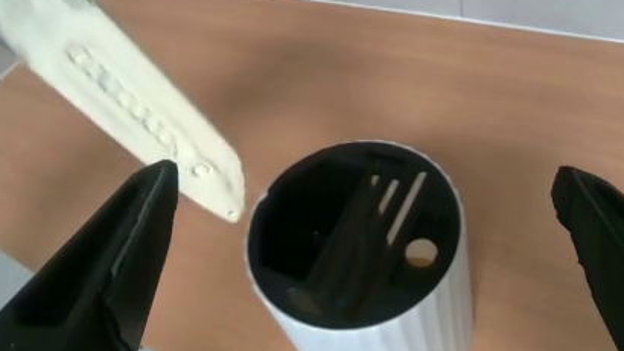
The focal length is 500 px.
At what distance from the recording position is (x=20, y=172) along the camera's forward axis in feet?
2.79

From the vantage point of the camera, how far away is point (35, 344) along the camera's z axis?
0.261 feet

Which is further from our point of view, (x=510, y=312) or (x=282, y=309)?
(x=510, y=312)

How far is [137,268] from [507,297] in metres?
0.45

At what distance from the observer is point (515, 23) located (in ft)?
2.20

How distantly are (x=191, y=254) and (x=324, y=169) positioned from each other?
1.014 feet

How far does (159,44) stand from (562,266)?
2.595 ft

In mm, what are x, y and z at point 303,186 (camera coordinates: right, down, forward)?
(-6, 8, 367)

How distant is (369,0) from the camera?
784 millimetres

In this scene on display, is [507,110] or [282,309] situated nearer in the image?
[282,309]

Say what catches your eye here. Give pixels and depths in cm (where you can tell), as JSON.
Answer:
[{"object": "knife holder", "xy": [372, 328], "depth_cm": 30.2}, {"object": "knife blade", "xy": [108, 63]}]

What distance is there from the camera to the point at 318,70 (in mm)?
788

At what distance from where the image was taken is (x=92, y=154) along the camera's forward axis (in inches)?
32.25

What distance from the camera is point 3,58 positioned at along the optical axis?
0.99m

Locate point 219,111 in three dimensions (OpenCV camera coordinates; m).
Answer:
(-0.144, -0.099, 0.787)

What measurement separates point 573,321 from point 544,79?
329 mm

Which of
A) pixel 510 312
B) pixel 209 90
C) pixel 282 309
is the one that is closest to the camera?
pixel 282 309

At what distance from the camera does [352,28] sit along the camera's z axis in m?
0.82
